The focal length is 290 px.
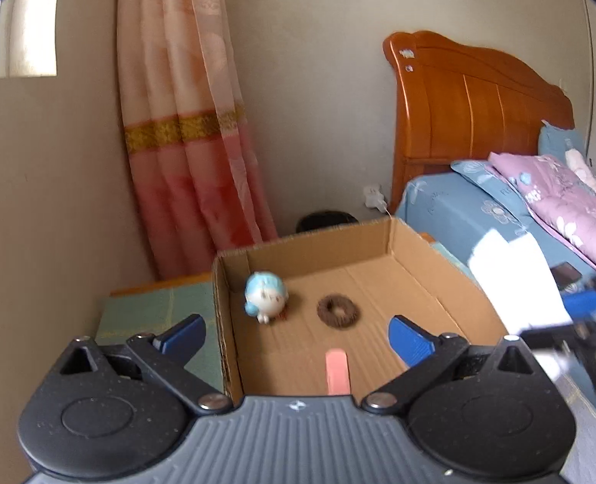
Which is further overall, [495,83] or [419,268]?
[495,83]

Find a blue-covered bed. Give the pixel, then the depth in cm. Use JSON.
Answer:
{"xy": [492, 215], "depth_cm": 78.0}

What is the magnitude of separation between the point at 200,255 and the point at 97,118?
427 millimetres

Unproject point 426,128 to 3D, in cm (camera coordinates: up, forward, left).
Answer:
(44.7, 97.1, -49.9)

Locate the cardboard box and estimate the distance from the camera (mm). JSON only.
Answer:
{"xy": [419, 257], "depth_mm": 344}

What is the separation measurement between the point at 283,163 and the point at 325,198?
248 mm

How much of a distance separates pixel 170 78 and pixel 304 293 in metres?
0.549

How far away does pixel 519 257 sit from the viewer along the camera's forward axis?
129mm

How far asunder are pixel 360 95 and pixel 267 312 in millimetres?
1031

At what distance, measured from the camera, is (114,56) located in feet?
1.505

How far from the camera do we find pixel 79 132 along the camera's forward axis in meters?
0.343

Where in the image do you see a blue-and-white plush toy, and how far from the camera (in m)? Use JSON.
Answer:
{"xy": [265, 296], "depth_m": 0.299}

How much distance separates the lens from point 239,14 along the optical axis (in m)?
0.765

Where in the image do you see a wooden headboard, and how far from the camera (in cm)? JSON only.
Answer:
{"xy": [473, 123], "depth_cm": 100.7}

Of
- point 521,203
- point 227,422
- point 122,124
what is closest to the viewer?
point 227,422

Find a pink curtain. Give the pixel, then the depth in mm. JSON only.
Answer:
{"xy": [185, 153], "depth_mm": 607}

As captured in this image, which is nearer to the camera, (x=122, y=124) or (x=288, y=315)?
(x=288, y=315)

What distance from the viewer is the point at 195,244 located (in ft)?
2.262

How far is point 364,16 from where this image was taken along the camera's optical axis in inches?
33.61

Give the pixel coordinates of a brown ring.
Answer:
(337, 311)

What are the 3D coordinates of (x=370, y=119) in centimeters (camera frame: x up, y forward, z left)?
(51.5, 109.2, -30.2)

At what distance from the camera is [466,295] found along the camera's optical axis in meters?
0.262

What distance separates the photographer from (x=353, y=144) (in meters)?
1.134
